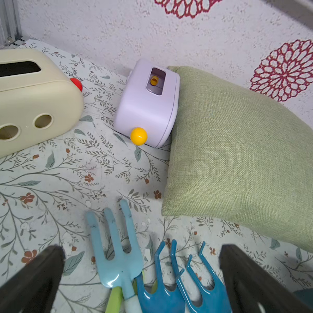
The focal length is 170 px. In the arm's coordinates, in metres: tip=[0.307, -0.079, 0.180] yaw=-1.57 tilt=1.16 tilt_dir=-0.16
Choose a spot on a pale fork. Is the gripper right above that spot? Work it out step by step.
Pale fork: pixel (116, 260)
Where the gripper would land: (102, 280)
Gap right in the picture: about 0.015 m
Gap up in the picture: about 0.021 m
Picture right, in the arm's axes = (cos(yaw), sin(yaw)) = (cos(-1.57), sin(-1.57)) = (0.001, -1.000)
Picture up, in the arm's axes = (-sin(yaw), cos(yaw)) = (1.000, 0.001)
Move = gap right * picture right + gap up * picture up = 0.015 * (0.001, -1.000) + 0.021 * (1.000, 0.001) = (0.021, -0.015) m
New position = tip + move = (0.307, -0.079) + (0.021, -0.015) = (0.328, -0.094) m
Length of the move = sqrt(0.021^2 + (-0.015)^2) = 0.026 m
Lined up (within 0.02 m)? 0.026 >= 0.02, so no
